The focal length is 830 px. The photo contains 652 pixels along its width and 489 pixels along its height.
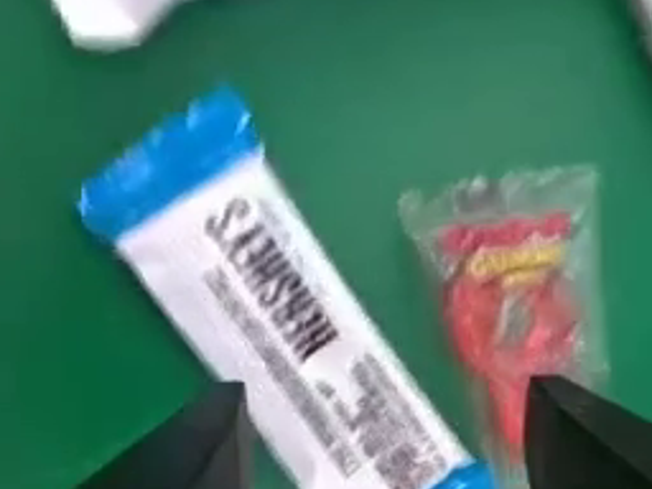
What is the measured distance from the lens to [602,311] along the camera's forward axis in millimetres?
173

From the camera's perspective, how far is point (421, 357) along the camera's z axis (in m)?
0.164

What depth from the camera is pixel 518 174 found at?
0.554 feet

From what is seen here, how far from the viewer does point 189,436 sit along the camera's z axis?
0.085 metres

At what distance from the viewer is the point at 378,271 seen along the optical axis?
0.163 metres

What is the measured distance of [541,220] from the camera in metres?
0.168

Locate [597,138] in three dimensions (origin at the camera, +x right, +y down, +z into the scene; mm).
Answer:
(56, -22, 174)

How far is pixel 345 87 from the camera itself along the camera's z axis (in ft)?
0.531

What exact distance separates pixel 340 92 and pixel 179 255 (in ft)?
0.146

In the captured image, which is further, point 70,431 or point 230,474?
point 70,431

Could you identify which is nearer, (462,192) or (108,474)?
(108,474)

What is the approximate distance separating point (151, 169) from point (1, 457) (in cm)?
5.9

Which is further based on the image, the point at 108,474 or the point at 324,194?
the point at 324,194

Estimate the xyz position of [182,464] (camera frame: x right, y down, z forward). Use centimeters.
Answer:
(-1.4, 2.1, 7.8)

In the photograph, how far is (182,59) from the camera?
15.5 centimetres

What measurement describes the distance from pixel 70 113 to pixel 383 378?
3.00 inches

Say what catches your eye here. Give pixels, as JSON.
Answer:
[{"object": "clear wrapper", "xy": [513, 304]}]
